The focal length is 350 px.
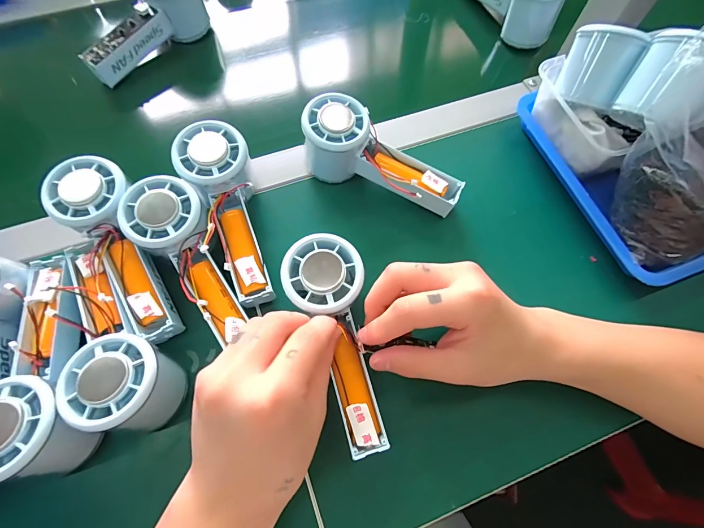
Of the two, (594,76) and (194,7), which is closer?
(594,76)

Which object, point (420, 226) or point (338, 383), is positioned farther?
point (420, 226)

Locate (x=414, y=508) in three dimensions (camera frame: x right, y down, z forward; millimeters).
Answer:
(46, 178, 256)

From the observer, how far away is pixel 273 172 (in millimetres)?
356

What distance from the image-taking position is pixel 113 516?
27.9 centimetres

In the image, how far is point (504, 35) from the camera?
0.43 metres

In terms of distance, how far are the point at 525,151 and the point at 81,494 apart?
490 mm

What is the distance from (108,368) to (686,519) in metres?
1.09

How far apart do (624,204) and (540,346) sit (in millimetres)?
155

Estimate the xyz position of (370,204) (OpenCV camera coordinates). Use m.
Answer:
(0.018, -0.057, 0.338)

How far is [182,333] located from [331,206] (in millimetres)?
172

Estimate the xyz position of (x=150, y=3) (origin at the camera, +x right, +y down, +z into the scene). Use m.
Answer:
(-0.216, -0.280, 0.378)

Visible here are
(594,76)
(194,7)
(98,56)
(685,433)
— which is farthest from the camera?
(194,7)

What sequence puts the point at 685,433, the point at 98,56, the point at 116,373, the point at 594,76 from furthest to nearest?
the point at 98,56 → the point at 594,76 → the point at 685,433 → the point at 116,373

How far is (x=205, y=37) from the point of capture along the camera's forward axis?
0.43m

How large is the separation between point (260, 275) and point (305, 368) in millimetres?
109

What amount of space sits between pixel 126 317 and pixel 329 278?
0.500ft

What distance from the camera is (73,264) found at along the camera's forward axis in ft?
0.90

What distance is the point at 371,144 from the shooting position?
31.5cm

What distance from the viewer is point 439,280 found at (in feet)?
0.74

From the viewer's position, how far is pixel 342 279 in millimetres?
246

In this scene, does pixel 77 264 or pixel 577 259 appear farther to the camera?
pixel 577 259

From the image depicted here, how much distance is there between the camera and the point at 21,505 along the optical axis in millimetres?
247
